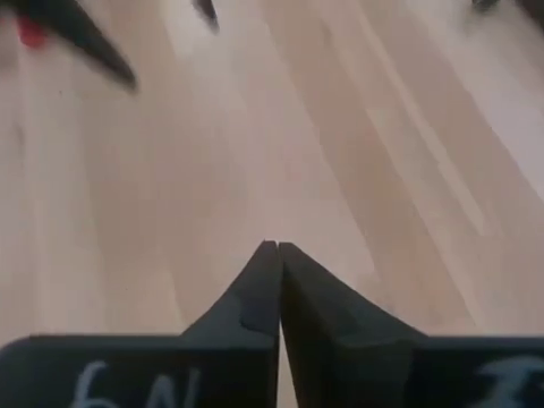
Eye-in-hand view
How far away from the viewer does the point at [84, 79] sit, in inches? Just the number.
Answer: 13
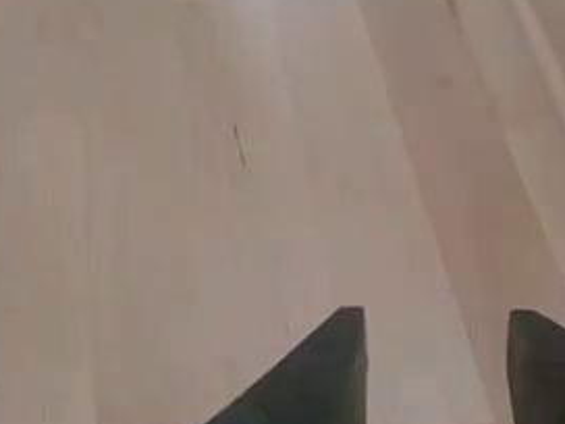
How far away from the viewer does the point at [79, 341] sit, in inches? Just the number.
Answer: 10
